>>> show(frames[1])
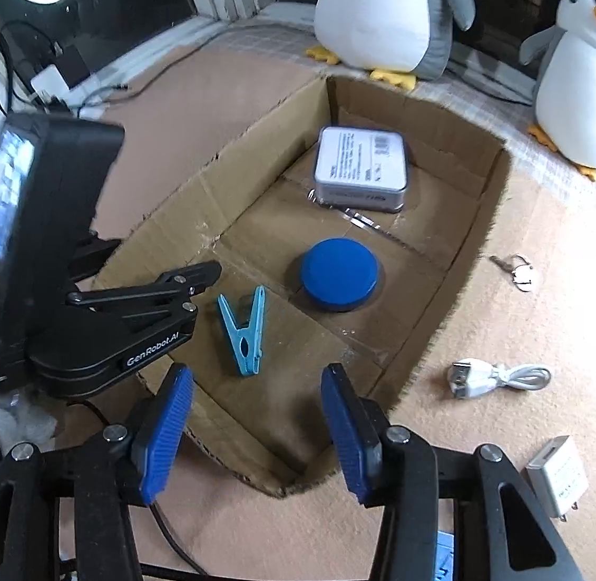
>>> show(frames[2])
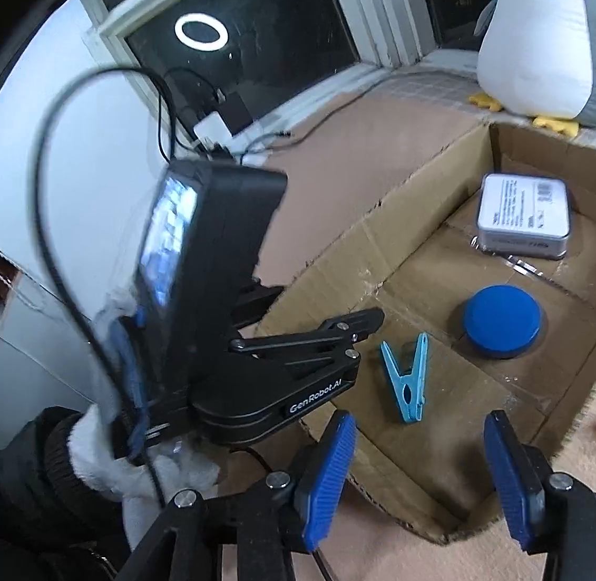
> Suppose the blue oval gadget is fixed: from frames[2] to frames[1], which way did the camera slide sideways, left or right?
right
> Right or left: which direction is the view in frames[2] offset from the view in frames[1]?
left
